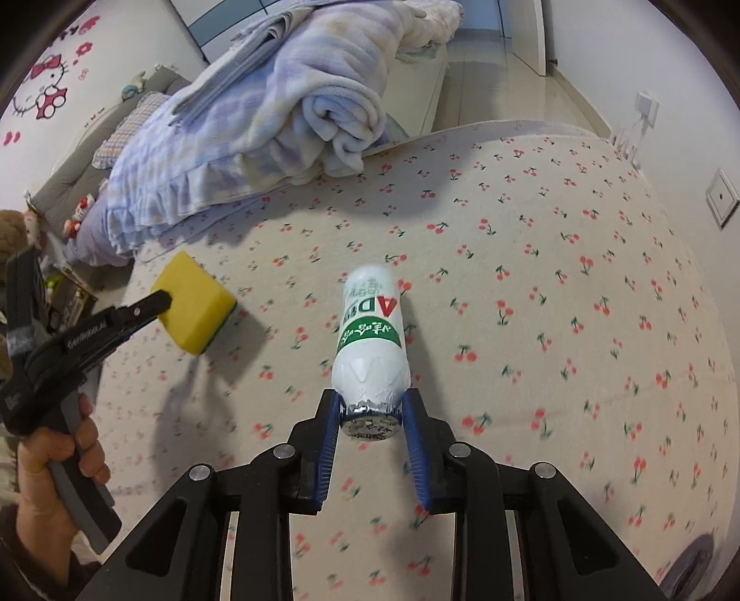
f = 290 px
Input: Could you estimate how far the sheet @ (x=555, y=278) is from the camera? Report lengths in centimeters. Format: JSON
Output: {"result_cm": 18.0}
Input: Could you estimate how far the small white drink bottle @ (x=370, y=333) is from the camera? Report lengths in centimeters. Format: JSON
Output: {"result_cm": 12.3}
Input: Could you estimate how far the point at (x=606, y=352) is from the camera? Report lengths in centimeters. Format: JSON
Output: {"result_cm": 14.7}
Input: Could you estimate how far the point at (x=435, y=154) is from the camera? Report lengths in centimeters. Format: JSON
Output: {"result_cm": 27.0}
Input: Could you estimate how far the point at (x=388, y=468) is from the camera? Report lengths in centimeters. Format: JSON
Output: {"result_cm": 16.2}
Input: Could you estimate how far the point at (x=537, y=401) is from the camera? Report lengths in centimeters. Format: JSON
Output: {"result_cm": 15.2}
